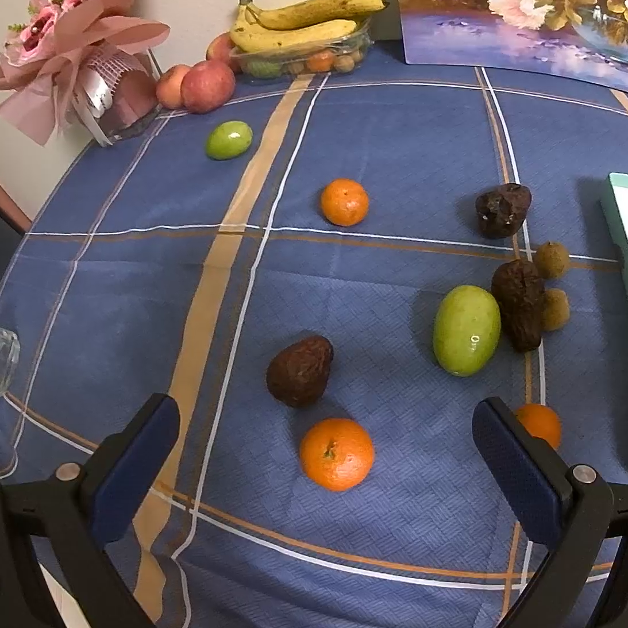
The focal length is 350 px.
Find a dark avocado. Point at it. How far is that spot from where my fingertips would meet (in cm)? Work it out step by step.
Where the fingertips would meet: pixel (321, 384), depth ≈ 13.1 cm
Dark avocado: pixel (299, 372), depth ≈ 18.6 cm
Forward = object depth - fingertip depth = 18.6 - 13.1 = 5.5 cm
Right of the fingertips ≈ -1.2 cm
Down from the fingertips ≈ 0.8 cm
Distance = sqrt(forward^2 + right^2 + down^2) = sqrt(5.5^2 + (-1.2)^2 + 0.8^2) = 5.7 cm
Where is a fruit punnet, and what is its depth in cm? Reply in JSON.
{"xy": [299, 65], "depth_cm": 39.5}
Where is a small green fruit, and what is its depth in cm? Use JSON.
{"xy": [228, 140], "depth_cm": 31.9}
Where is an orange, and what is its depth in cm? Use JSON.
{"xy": [336, 453], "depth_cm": 15.8}
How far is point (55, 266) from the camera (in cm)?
33.4
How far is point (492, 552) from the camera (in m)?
0.135
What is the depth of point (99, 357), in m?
0.254
